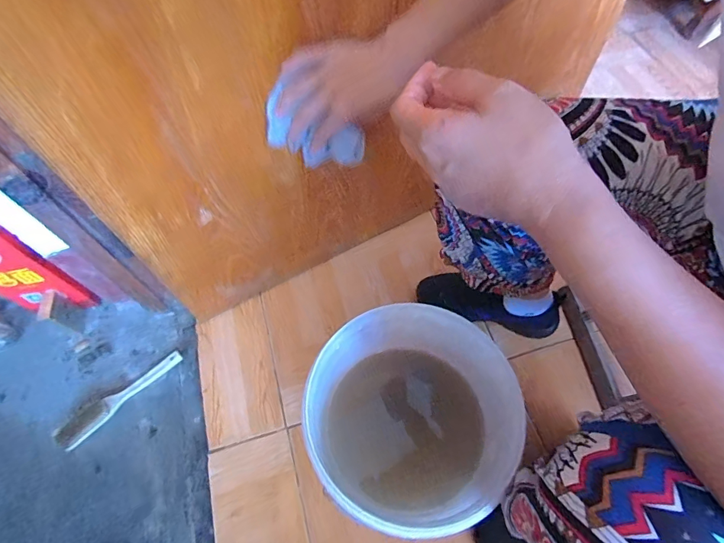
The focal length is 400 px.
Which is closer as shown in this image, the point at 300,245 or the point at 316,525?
the point at 316,525

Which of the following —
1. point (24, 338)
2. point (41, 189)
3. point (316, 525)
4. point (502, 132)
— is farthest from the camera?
point (24, 338)

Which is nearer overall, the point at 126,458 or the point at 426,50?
the point at 426,50

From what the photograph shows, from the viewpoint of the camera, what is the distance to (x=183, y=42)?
0.40m

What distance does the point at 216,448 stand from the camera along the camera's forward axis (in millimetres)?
665

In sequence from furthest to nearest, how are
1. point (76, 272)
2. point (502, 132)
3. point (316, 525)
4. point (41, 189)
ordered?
point (76, 272)
point (316, 525)
point (41, 189)
point (502, 132)

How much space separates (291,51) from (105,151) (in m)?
0.23

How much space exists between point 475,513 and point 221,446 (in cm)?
42.7

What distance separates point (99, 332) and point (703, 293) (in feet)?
2.92

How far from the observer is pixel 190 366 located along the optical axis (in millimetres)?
741

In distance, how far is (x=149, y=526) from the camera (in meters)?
0.62

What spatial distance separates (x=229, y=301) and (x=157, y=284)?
4.96 inches

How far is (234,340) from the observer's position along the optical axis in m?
0.75

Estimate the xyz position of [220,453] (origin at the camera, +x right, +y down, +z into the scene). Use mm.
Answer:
(-231, 296, 660)

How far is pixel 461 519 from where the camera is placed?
42.0 centimetres

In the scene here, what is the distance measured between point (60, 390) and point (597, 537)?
83.4 centimetres

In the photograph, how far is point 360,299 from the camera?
31.80 inches

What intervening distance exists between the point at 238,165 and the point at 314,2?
0.21 m

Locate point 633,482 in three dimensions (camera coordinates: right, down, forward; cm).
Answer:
(14.3, 11.1, 21.4)

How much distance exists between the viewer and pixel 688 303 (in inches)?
7.36

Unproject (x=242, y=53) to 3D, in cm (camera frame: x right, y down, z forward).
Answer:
(-12.8, -23.5, 43.6)

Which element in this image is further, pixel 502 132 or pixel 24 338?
pixel 24 338

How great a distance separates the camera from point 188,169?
0.51 m
